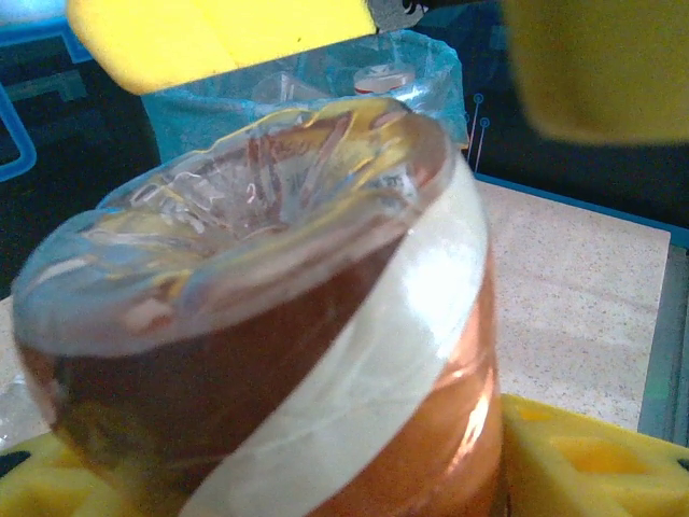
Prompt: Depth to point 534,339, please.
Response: 469 millimeters

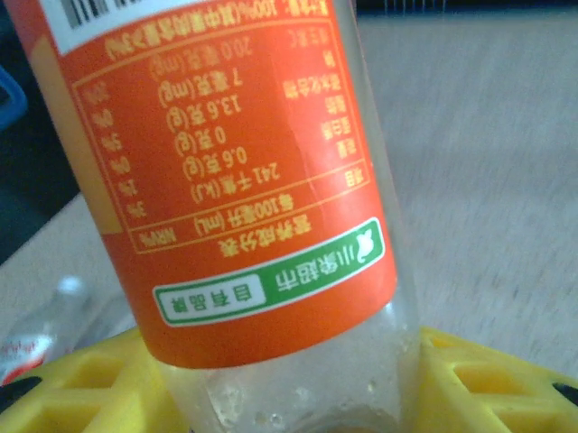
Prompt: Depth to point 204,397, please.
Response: 61 millimeters

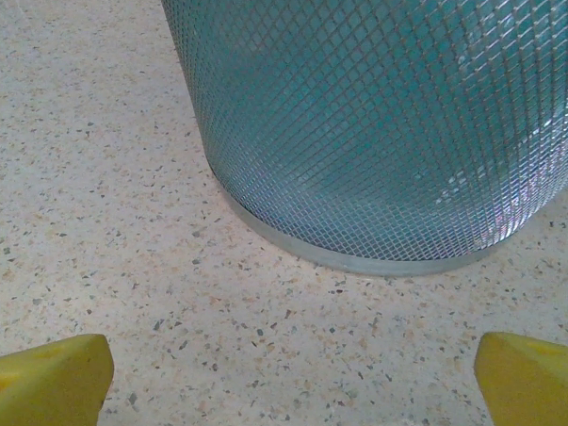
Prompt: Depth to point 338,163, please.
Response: 134 millimeters

